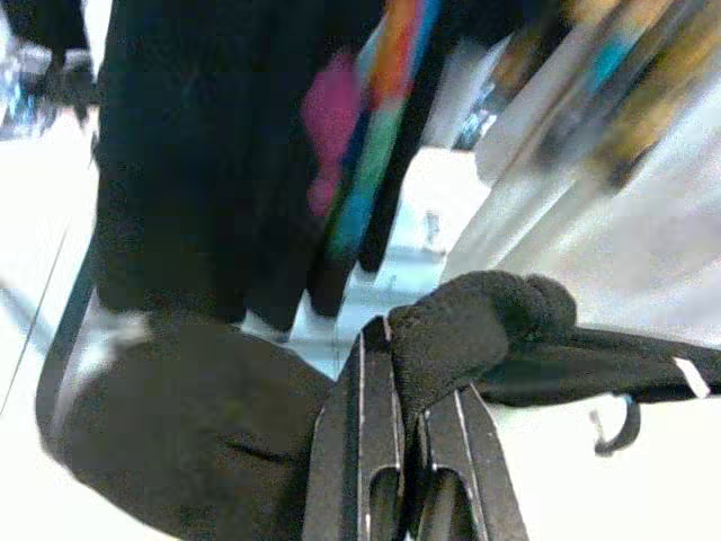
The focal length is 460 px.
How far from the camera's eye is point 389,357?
0.270 ft

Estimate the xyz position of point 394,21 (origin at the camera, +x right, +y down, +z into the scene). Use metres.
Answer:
(0.020, -0.164, 0.308)

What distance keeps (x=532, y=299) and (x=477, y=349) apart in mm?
23

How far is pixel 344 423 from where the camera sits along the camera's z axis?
0.072 meters

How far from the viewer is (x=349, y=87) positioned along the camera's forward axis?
336 millimetres

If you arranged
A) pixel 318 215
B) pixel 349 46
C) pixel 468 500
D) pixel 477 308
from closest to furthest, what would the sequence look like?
pixel 468 500, pixel 477 308, pixel 349 46, pixel 318 215

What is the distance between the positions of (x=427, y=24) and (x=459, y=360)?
0.998 feet

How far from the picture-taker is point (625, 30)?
37.3 centimetres

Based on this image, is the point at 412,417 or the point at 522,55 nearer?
the point at 412,417

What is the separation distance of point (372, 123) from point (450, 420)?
0.329 meters

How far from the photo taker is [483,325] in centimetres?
8.7

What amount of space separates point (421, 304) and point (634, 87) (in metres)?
0.410

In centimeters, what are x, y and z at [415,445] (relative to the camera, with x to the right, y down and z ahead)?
(0.8, 2.8, 7.3)

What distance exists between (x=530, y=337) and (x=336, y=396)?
0.051 meters

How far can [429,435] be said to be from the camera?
0.234 ft

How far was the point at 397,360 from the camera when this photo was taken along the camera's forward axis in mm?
82

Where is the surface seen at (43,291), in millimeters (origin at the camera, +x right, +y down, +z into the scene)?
(-659, 51, 936)

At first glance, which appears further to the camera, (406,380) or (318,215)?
(318,215)

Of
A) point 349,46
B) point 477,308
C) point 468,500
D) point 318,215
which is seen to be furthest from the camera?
point 318,215

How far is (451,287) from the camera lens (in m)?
0.095

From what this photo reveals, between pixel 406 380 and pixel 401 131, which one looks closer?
pixel 406 380

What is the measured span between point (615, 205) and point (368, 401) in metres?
0.503

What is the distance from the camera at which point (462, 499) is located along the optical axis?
6.6 centimetres
